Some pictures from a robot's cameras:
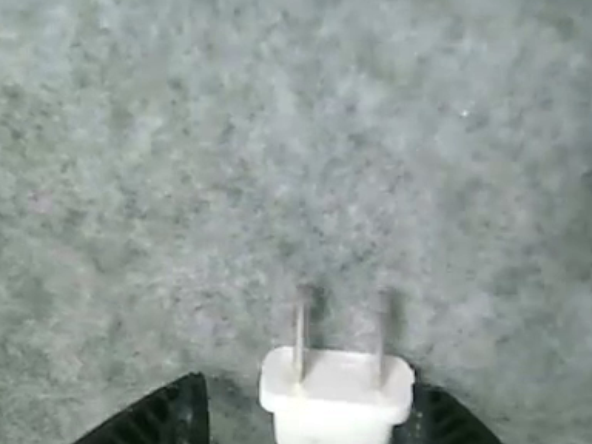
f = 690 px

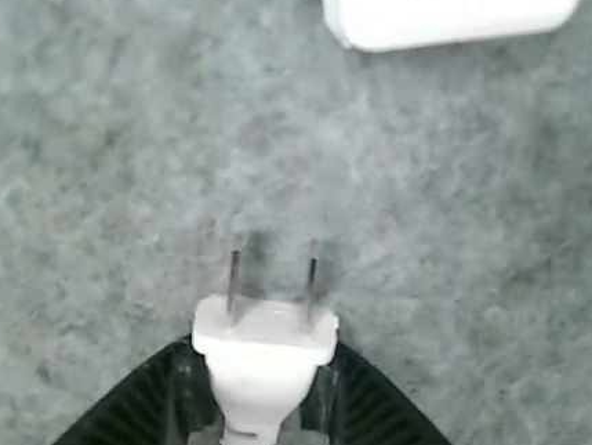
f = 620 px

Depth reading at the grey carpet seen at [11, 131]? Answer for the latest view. Looks like 0.099 meters.
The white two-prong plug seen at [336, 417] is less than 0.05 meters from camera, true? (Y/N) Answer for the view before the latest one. N
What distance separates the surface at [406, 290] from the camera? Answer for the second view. It's 0.115 meters away.
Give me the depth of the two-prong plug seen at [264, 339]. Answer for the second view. Around 0.105 meters.
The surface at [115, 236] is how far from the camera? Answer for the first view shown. Roughly 0.111 meters.
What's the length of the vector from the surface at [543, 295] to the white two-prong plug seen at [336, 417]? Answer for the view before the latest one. That's roughly 0.038 meters.
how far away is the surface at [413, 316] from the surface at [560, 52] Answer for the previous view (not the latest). 0.045 meters
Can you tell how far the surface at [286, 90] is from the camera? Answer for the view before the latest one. I'd estimate 0.099 meters.
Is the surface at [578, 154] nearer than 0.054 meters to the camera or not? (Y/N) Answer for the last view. N
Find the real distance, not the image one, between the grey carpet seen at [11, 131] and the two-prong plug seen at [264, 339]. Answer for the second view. Approximately 0.052 meters.
